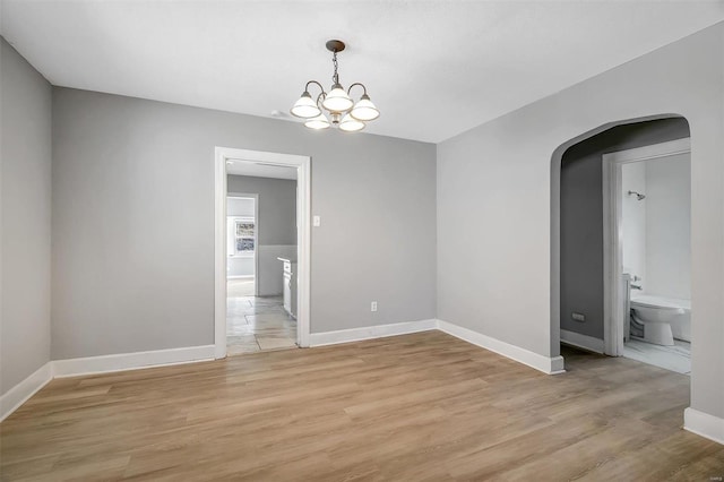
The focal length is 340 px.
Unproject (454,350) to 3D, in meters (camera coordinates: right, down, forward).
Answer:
(1.04, 1.23, 3.87)

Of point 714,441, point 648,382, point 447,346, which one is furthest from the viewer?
point 447,346

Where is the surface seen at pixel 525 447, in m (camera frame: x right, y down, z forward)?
(0.97, 1.23, 2.05)

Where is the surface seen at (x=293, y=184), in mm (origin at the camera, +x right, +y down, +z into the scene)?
(-1573, -1287, 7926)

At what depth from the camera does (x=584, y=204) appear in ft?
13.0

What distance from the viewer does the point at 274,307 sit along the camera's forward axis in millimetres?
6387

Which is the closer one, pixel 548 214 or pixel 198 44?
pixel 198 44

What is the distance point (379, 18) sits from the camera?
211 centimetres

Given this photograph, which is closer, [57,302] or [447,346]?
[57,302]

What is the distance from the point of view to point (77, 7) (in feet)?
6.63

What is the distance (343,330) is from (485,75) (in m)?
3.07

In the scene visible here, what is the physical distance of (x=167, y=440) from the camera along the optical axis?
210 centimetres

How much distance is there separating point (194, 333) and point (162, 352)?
12.5 inches

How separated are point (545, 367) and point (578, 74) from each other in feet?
8.42

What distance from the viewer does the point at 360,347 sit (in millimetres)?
3969

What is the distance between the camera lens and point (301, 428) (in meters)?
2.26

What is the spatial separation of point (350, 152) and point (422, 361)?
8.37ft

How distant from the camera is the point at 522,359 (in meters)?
3.46

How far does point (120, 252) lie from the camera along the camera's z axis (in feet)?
10.7

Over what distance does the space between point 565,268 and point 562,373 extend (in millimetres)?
1449

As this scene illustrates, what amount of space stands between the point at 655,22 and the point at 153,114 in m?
4.04

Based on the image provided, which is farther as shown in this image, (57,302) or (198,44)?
(57,302)

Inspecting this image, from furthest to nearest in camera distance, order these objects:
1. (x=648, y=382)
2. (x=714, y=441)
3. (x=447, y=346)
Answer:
(x=447, y=346) → (x=648, y=382) → (x=714, y=441)
